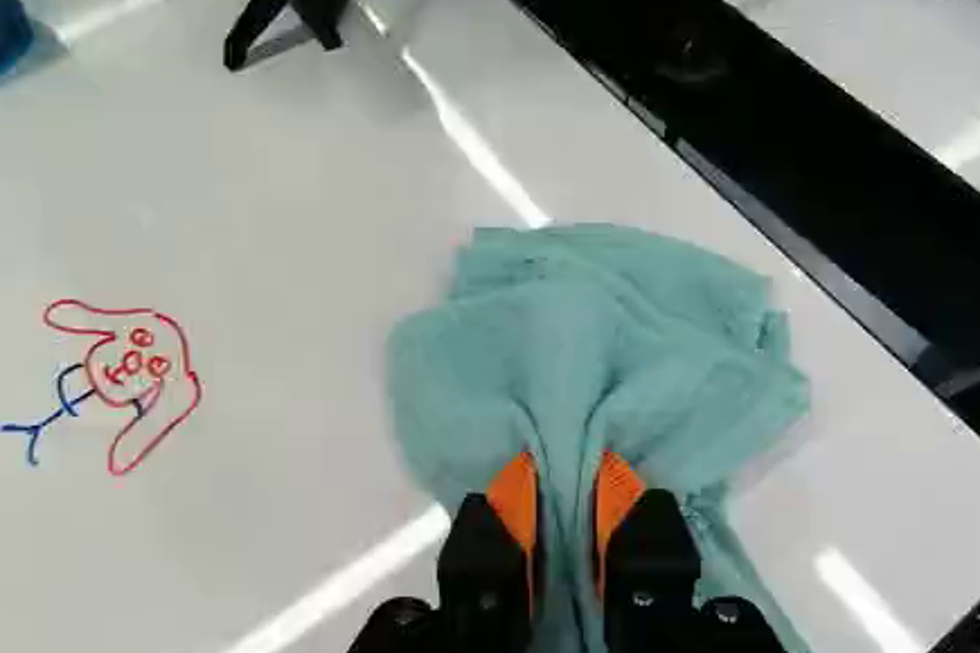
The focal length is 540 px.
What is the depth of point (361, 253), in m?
0.255
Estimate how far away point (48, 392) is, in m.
0.236
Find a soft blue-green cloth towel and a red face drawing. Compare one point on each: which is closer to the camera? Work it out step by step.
Soft blue-green cloth towel: pixel (580, 341), depth: about 19.3 cm
Red face drawing: pixel (136, 363), depth: about 24.0 cm
Depths: 19.3 < 24.0
Closer: soft blue-green cloth towel
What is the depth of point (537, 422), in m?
0.184
